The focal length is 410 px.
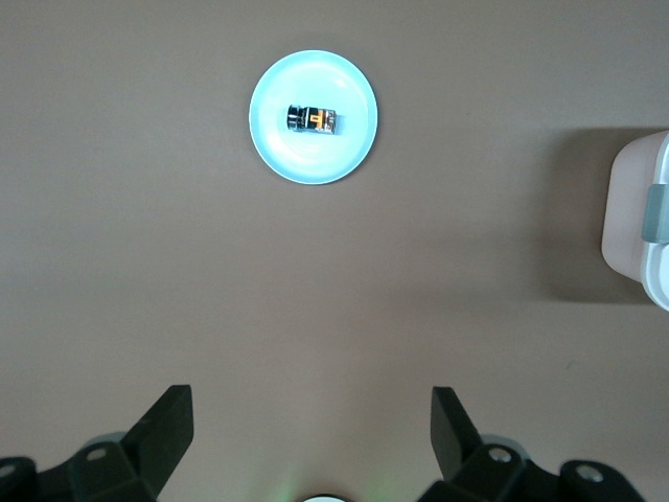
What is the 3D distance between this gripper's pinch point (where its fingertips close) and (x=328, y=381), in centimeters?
52.5

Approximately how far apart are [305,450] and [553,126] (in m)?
0.65

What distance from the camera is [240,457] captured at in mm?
705

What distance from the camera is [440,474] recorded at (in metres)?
0.69

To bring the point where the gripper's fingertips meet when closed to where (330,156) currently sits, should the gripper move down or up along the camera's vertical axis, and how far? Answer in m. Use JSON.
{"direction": "up", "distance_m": 0.209}

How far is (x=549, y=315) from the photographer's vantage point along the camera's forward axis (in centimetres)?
62.6

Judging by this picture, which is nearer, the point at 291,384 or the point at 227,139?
the point at 227,139

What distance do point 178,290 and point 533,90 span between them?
2.024 ft

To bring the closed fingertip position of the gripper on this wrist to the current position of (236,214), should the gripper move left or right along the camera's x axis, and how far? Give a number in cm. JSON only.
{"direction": "left", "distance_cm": 14.7}

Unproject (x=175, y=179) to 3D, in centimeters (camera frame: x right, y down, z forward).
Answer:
(-25.2, -11.8, 62.6)

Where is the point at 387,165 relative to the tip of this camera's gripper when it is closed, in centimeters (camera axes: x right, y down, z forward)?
(8.4, -19.5, 43.8)

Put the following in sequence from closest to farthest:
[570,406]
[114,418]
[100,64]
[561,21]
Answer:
[561,21] < [100,64] < [570,406] < [114,418]

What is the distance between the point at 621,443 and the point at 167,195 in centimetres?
83.2

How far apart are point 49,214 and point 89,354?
0.790 ft

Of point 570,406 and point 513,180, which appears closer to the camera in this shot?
point 513,180

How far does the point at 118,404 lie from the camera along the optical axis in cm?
70.2

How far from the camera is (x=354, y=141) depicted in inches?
23.31

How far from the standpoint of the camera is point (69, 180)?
0.64m

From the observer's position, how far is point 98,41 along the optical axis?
0.60 meters

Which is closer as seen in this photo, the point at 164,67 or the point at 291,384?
the point at 164,67

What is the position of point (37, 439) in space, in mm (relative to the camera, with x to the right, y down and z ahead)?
(-542, 332, 725)

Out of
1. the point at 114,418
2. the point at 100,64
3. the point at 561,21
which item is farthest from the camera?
the point at 114,418

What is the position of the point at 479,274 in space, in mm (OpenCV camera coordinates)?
(217, 29, 621)

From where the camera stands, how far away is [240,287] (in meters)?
0.65

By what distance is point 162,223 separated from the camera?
25.16 inches

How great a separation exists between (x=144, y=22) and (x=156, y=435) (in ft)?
2.14

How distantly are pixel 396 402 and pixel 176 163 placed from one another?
518 millimetres
